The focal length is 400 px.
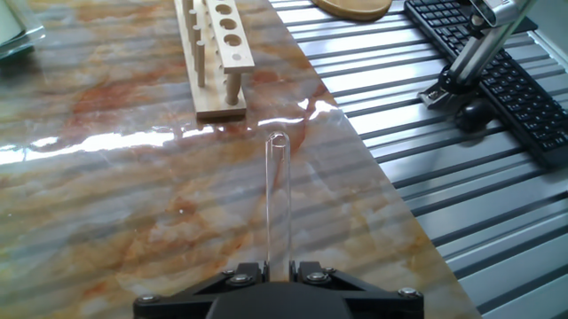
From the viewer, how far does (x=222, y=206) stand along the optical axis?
434 millimetres

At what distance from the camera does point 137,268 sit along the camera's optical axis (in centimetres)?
38.0

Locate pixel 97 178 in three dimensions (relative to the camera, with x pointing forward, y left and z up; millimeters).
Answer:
(427, 201, -24)

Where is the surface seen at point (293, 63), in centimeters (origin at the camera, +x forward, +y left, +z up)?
(59.2, -1.0, 13.7)

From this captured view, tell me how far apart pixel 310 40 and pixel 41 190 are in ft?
1.39

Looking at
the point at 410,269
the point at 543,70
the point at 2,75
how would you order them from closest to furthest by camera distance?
the point at 410,269 < the point at 2,75 < the point at 543,70

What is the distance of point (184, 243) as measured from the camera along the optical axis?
0.40 meters

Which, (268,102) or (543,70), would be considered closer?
(268,102)

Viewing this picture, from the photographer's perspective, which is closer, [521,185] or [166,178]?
[166,178]

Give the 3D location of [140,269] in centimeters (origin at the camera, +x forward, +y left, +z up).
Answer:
(38.0, 13.8, -10.8)

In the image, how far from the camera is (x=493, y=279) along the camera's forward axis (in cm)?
44.1

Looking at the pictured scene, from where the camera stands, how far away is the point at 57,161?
431mm

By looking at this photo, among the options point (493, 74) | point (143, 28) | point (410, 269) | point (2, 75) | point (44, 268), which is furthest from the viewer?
point (493, 74)

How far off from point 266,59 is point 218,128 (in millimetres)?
150

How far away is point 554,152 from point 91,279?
58.8 centimetres

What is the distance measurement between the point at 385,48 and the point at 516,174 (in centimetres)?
27.4

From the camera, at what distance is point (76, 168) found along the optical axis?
0.43m

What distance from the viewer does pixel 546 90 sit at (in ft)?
2.21

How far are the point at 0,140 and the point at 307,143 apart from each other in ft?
1.13

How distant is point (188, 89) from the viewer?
0.53 m

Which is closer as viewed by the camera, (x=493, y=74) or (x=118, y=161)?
(x=118, y=161)

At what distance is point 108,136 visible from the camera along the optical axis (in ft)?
1.51

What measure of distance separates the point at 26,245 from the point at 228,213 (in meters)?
0.19
